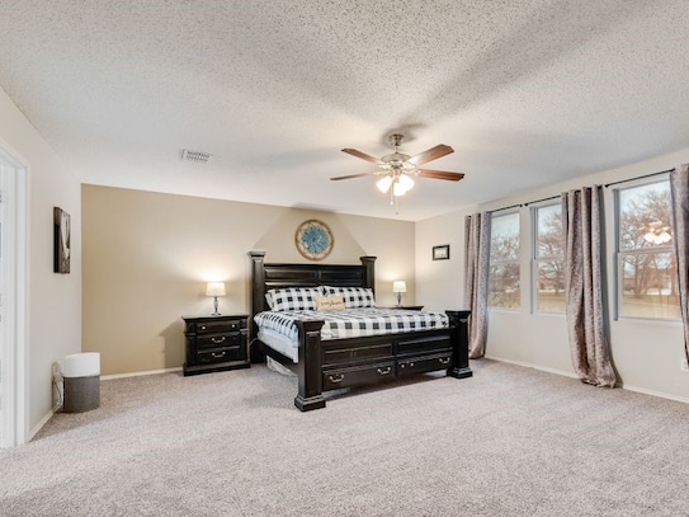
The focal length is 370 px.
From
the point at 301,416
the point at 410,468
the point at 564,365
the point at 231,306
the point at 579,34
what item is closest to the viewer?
the point at 579,34

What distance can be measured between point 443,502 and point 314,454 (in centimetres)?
95

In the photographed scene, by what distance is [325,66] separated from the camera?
85.5 inches

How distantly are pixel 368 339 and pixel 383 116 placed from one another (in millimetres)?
2310

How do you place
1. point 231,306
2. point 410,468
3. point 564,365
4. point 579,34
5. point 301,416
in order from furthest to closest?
1. point 231,306
2. point 564,365
3. point 301,416
4. point 410,468
5. point 579,34

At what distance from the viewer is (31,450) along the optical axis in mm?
2691

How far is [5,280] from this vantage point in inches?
108

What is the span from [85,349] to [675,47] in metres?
6.10

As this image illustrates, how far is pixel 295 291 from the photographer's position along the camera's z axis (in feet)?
18.5

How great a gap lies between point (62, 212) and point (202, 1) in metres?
2.94

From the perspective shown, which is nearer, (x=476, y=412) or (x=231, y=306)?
(x=476, y=412)

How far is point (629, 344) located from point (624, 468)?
7.12 feet

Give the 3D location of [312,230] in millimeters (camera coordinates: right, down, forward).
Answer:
(-524, -465, 6262)

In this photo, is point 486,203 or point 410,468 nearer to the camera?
point 410,468

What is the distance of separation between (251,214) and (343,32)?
4.18 m

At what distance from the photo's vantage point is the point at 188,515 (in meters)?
1.93

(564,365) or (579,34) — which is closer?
(579,34)

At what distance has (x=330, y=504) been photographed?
1991 mm

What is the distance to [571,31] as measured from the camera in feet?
6.03

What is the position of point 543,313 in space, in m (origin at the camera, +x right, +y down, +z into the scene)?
(2.68, 0.73, 4.95)

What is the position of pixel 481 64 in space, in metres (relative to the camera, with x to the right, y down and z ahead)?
(0.79, -1.11, 2.12)

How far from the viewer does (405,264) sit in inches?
282

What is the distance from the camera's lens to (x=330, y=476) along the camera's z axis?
227cm
